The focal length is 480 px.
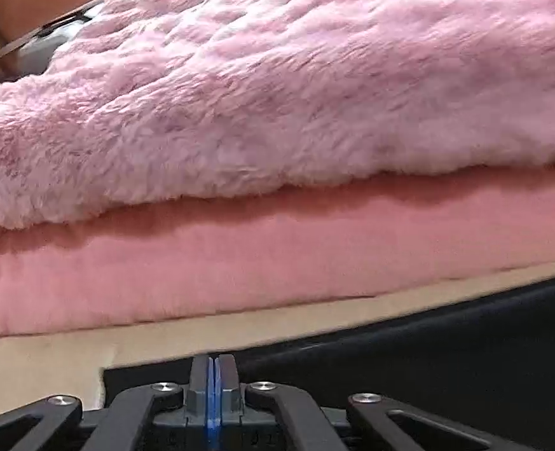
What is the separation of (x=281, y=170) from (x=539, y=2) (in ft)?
0.794

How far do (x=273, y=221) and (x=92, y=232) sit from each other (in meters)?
0.153

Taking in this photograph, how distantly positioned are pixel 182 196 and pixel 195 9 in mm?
334

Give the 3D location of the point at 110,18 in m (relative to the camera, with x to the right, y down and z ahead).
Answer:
(-0.240, -0.315, 0.631)

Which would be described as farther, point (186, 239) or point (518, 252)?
point (186, 239)

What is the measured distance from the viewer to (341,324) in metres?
0.294

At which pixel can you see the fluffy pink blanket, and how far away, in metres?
(375, 38), 0.305 metres

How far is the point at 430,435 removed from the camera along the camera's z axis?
0.084 metres

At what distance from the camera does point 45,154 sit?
34.4cm

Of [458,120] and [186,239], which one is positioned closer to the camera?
[458,120]

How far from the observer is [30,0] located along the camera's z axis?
1396 millimetres

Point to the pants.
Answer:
(534, 356)

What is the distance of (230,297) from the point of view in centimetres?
33.5

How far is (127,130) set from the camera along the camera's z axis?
0.330m

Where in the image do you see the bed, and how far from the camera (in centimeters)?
(152, 286), 35.0 centimeters

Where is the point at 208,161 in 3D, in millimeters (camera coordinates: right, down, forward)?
(-48, -46, 334)

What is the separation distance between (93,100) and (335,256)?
21.5cm

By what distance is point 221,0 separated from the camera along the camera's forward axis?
560 mm

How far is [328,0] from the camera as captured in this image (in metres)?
0.384

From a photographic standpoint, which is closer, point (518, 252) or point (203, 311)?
point (518, 252)
